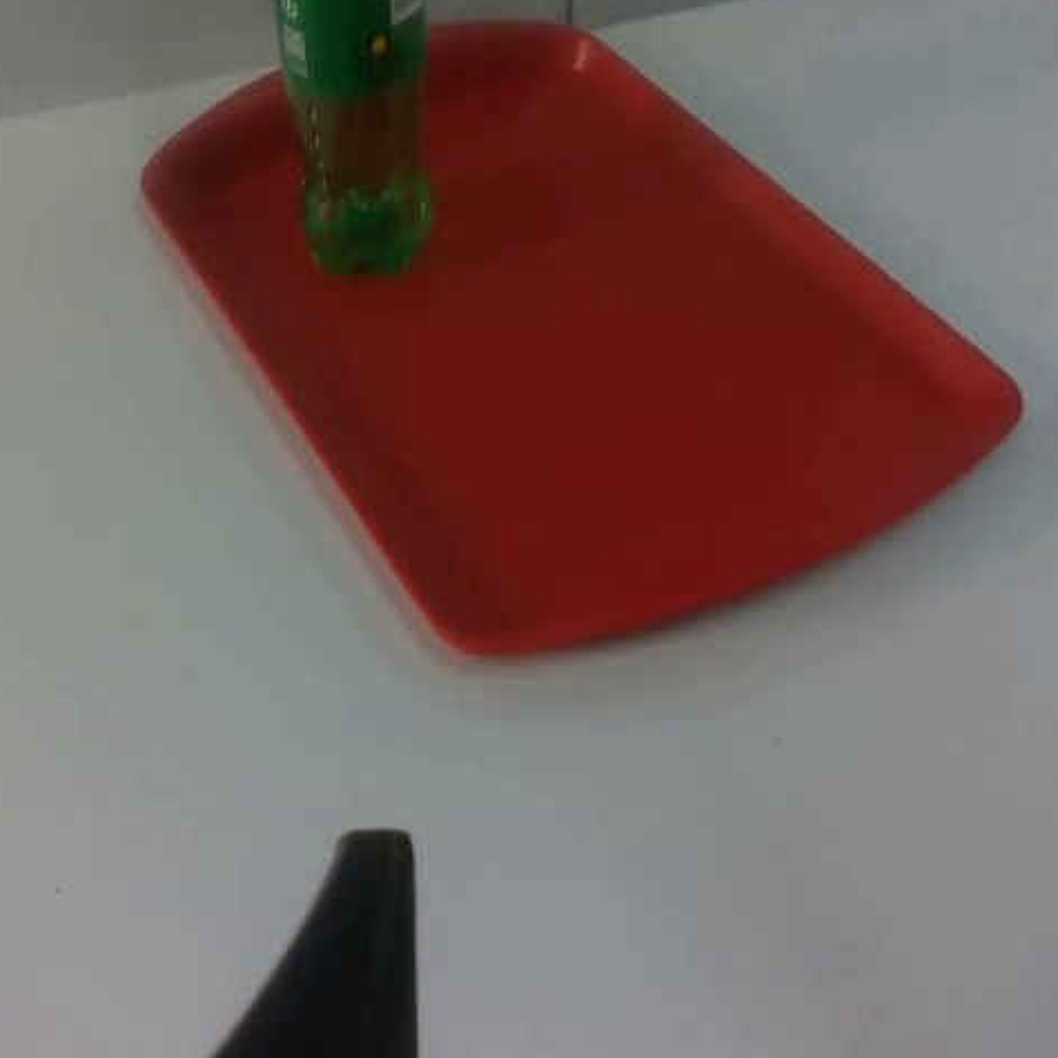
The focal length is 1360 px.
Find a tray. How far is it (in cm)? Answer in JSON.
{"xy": [635, 395], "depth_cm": 56.9}
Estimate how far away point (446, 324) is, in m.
0.603
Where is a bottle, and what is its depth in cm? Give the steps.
Position in the image: (348, 43)
Edge pixels: (298, 132), (418, 126)
Size in the image = √((418 − 298)² + (132 − 126)²) = 120 px
Real size ≈ 5.1 cm
Depth = focal length × real size / size in the image = 1360 × 5.1 / 120 = 57.8 cm
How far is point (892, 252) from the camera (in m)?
0.625
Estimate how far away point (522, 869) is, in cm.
43.6
